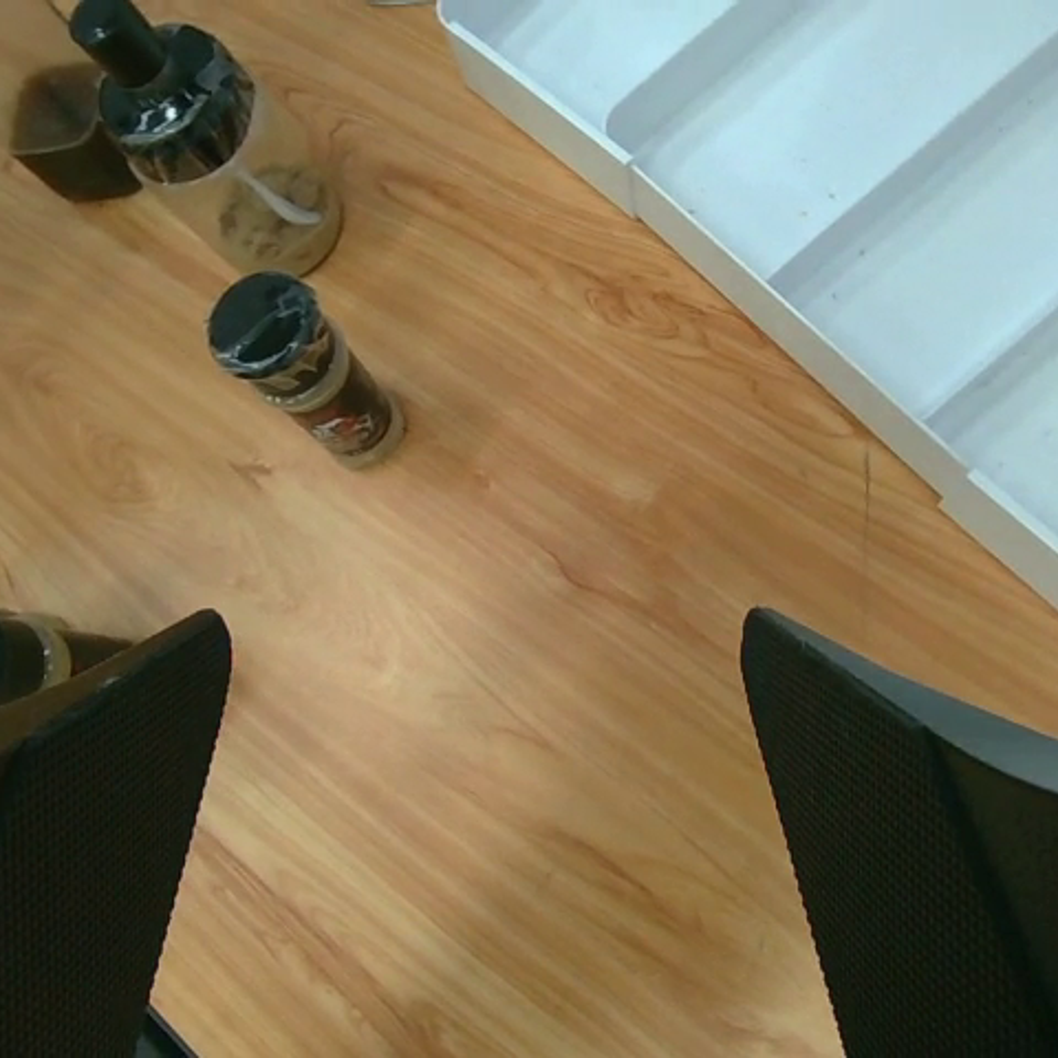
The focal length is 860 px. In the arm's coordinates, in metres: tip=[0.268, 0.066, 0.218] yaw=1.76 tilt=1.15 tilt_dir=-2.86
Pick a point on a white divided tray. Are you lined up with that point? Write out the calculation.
White divided tray: at (946, 197)
Going straight down, the gripper lands at: (595, 714)
Offset right in the image ≈ 0.156 m
Offset up in the image ≈ 0.207 m
Image right, in the arm's axes = (cos(yaw), sin(yaw)) = (cos(1.76), sin(1.76)) = (-0.188, 0.982)
Image up, in the arm's axes = (-sin(yaw), cos(yaw)) = (-0.982, -0.188)
Move = offset right · image right + offset up · image up = 0.156 · (-0.188, 0.982) + 0.207 · (-0.982, -0.188) = (-0.233, 0.114) m
New position = tip + move = (0.268, 0.066) + (-0.233, 0.114) = (0.035, 0.180) m
Distance to move = √((-0.233)² + 0.114²) = 0.259 m
Lined up (within 0.02 m)? 0.259 ≥ 0.02, so no
